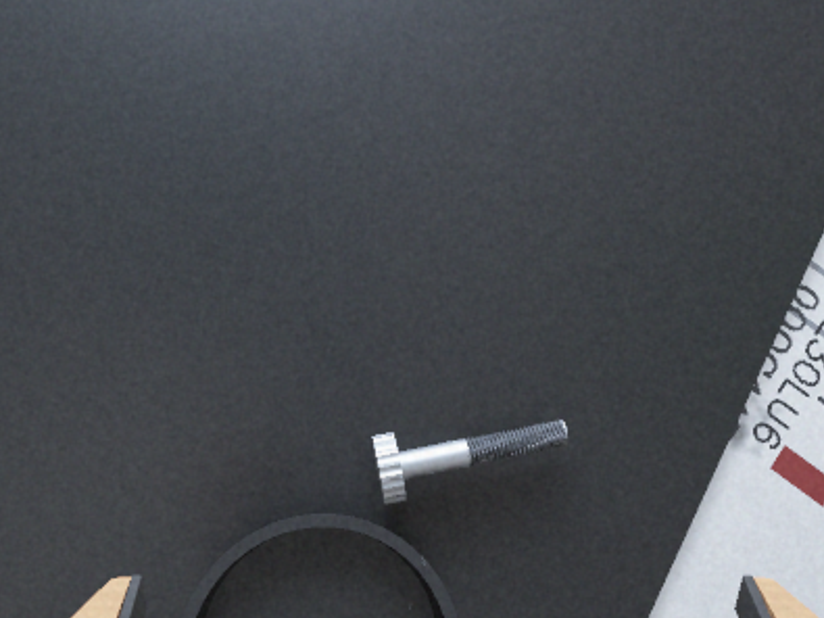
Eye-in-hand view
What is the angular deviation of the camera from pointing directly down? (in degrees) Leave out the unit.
6

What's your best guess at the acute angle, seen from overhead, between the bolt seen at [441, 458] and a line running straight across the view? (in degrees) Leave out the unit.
11

